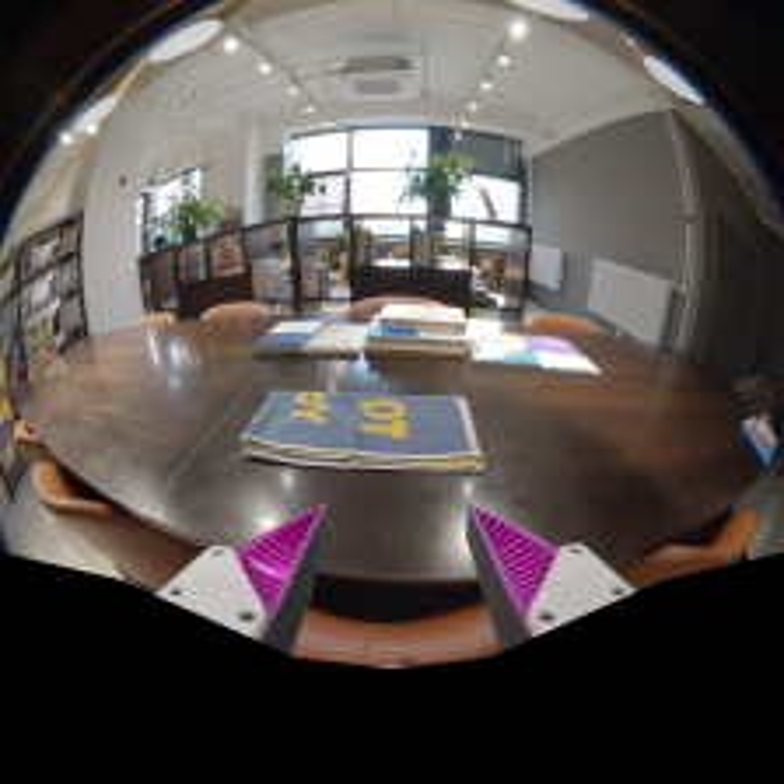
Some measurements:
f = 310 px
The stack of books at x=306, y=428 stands 1 inch high.
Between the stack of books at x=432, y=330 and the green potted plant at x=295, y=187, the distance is 71 inches.
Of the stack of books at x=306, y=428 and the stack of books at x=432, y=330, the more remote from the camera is the stack of books at x=432, y=330.
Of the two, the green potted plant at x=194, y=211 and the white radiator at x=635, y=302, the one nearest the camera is the green potted plant.
